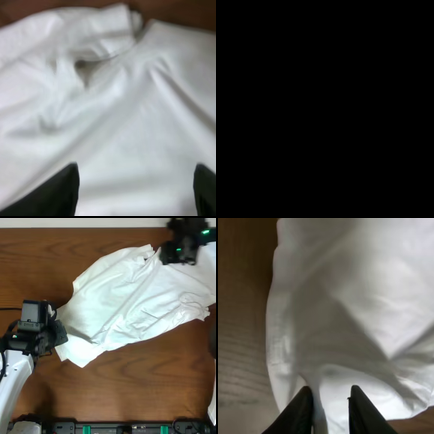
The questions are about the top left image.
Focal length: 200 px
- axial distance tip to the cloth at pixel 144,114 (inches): 5.1
